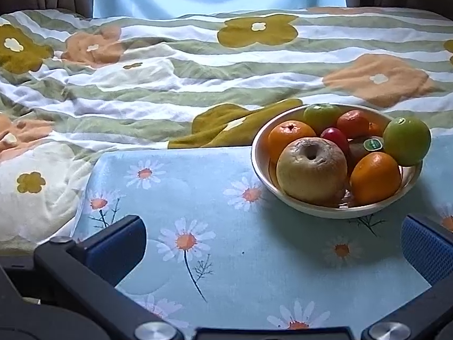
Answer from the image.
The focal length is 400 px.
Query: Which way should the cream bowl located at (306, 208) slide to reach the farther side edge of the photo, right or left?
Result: left
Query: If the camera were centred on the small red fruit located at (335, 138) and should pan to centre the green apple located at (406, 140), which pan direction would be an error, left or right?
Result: left
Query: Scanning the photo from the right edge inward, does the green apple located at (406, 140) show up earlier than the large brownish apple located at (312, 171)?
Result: yes
